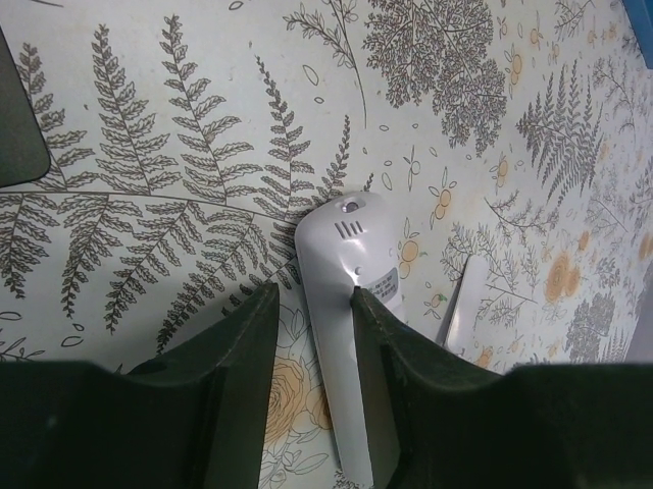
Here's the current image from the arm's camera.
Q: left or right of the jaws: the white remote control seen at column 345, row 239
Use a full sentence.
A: From the hand's current position, the white remote control seen at column 345, row 239 is to the right.
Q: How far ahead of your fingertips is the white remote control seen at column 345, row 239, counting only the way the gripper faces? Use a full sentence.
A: The fingertips would draw even with the white remote control seen at column 345, row 239 after a forward move of 1.3 centimeters.
